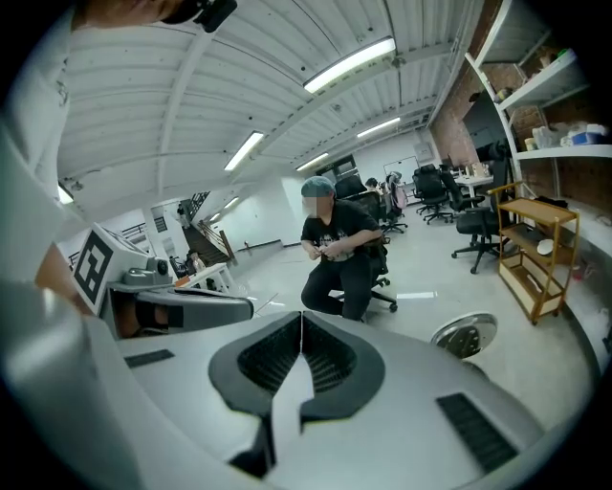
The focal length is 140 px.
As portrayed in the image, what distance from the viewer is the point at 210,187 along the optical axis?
3.584 meters

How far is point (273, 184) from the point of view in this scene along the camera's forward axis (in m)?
4.547

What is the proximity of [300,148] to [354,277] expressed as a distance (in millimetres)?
4320

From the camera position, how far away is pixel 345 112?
254.2 cm

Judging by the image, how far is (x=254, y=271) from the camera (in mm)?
3856

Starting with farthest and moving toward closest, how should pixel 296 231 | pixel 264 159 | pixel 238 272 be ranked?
pixel 296 231 > pixel 238 272 > pixel 264 159

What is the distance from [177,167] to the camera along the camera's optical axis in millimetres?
2223

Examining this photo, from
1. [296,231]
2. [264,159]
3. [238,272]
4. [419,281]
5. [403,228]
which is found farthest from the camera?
[296,231]

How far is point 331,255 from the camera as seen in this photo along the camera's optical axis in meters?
0.930

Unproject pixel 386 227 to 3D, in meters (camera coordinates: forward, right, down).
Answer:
(2.996, 1.900, -0.338)

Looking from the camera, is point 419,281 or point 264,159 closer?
point 419,281

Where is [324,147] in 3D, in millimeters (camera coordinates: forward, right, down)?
(4001, 669, -2943)

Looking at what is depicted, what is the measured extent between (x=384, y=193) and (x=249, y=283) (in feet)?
11.625

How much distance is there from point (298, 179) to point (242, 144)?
2914 mm

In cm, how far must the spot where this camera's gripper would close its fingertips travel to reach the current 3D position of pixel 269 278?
309.2

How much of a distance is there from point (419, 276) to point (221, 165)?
14.617ft

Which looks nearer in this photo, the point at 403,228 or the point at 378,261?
the point at 378,261

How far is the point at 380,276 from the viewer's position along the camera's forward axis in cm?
164.8

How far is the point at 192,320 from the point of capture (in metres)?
0.088

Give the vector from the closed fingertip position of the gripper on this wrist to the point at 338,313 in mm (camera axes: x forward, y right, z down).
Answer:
(955, 284, 515)

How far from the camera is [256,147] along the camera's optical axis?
2.937 metres

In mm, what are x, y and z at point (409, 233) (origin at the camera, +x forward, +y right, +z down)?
(2490, 2127, -182)

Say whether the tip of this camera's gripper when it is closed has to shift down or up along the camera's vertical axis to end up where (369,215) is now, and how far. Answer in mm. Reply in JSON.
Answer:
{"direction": "up", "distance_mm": 229}

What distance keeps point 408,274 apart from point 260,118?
330.2 cm

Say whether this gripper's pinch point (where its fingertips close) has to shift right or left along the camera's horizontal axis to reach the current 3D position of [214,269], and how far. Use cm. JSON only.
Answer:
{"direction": "left", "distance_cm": 123.7}

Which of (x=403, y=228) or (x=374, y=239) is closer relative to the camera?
(x=374, y=239)

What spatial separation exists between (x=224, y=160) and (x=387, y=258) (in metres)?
3.996
